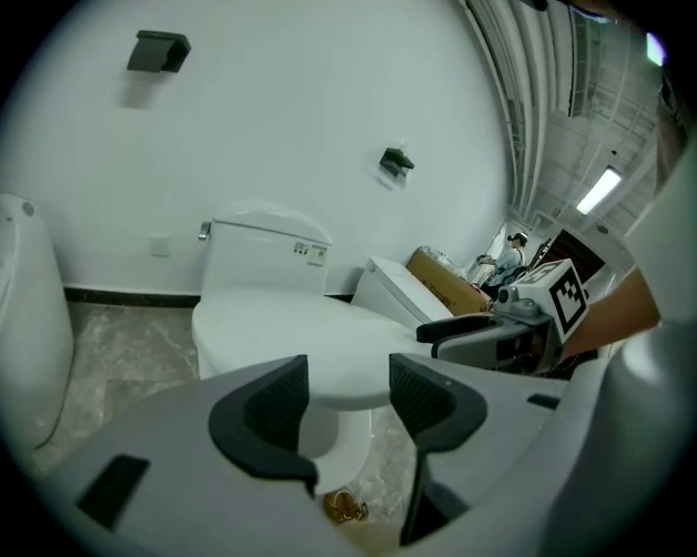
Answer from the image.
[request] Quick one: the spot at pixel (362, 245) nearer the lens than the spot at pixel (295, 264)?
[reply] no
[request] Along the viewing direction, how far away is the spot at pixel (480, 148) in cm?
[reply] 115.5
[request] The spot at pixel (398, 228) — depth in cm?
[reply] 121.9
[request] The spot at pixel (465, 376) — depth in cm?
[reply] 6.4
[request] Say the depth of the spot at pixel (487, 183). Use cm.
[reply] 166.4
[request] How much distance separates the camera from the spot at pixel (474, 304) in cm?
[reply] 113.0
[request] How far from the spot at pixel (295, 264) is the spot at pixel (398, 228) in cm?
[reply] 95.4
